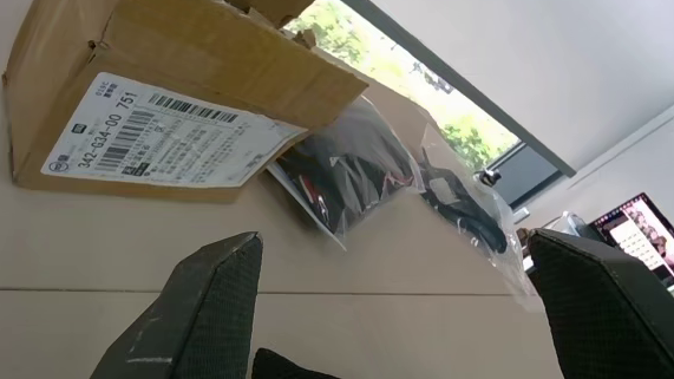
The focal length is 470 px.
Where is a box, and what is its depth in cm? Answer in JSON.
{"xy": [152, 103], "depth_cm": 21.3}
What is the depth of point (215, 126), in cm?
24.7
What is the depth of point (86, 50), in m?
0.174
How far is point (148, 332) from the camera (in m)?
0.063
